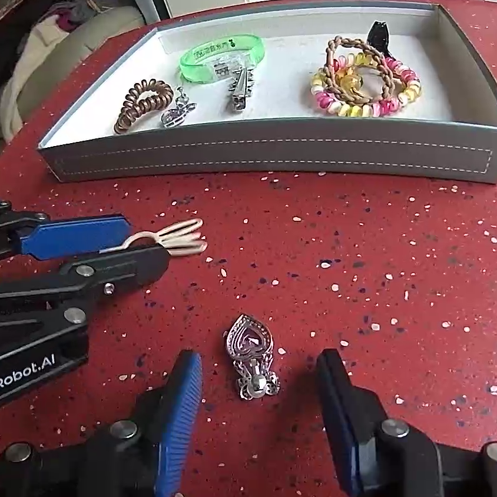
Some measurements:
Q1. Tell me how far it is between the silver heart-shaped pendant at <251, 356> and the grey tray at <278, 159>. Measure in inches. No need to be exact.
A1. 4in

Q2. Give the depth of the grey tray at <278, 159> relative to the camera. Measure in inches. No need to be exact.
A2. 7in

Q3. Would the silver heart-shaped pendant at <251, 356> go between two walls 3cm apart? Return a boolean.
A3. true

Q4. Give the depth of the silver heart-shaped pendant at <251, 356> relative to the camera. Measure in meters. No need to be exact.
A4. 0.13m

